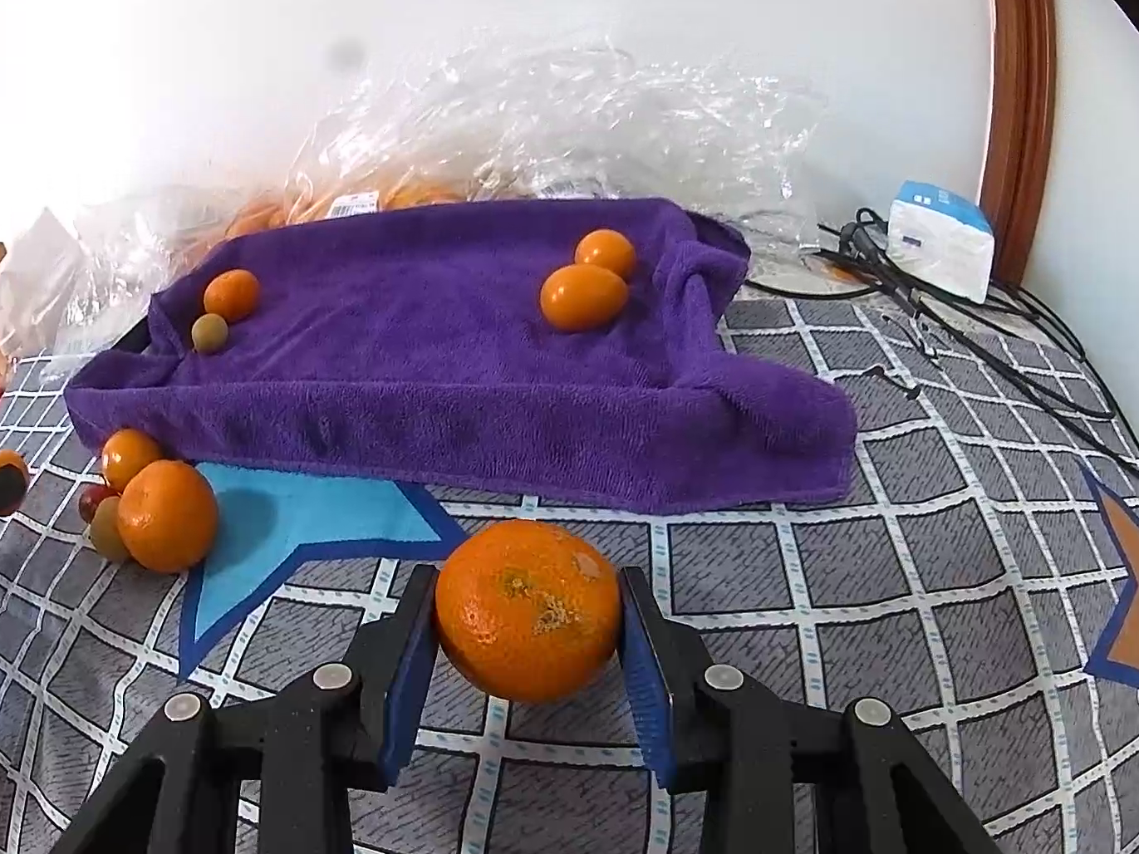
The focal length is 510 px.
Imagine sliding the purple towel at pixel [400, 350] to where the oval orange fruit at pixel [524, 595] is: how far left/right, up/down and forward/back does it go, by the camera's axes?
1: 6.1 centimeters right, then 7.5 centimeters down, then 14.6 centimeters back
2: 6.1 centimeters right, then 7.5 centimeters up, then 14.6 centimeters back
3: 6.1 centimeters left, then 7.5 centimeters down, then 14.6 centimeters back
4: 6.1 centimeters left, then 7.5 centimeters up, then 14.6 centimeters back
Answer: 1
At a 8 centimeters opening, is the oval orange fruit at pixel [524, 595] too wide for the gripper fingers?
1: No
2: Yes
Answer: 1
